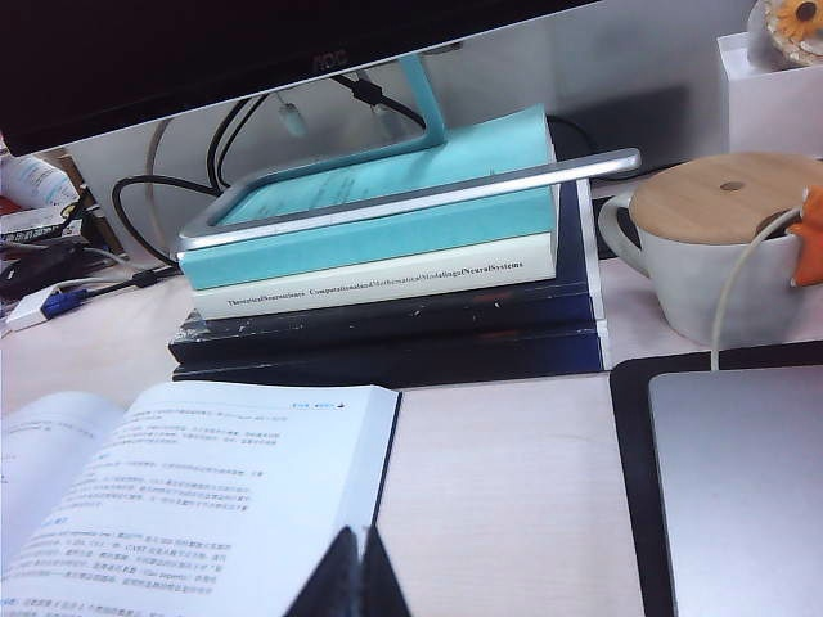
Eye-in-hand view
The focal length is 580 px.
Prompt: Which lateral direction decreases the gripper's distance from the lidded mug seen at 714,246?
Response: right

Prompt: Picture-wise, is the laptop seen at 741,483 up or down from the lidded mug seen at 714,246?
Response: down

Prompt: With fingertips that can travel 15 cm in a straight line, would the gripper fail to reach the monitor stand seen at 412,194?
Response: Yes.

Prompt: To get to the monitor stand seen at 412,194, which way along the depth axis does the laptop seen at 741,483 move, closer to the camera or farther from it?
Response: farther

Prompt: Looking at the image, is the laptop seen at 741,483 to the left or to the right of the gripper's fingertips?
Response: right

